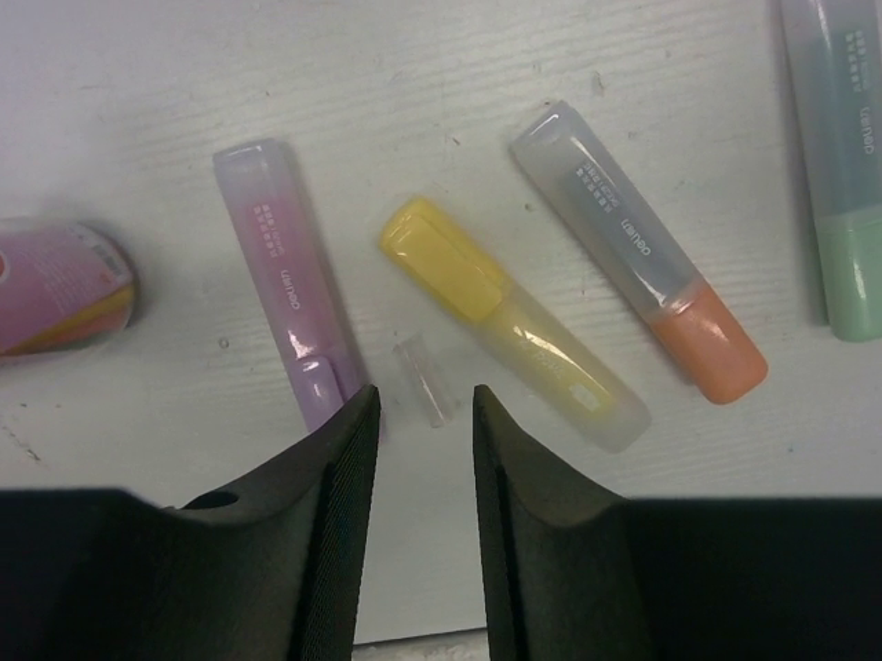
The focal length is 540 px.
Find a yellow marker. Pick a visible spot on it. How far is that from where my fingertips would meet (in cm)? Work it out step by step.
Where the fingertips would meet: at (419, 423), depth ≈ 14.8 cm
Yellow marker: at (423, 241), depth ≈ 17.4 cm
Forward = object depth − fingertip depth = 17.4 − 14.8 = 2.6 cm
Right of the fingertips ≈ 0.0 cm
Down from the fingertips ≈ -5.4 cm
Total distance = √(forward² + right² + down²) = √(2.6² + 0.0² + (-5.4)²) = 6.0 cm
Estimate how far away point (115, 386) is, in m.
0.206
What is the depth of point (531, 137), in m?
0.169
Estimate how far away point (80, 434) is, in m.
0.212
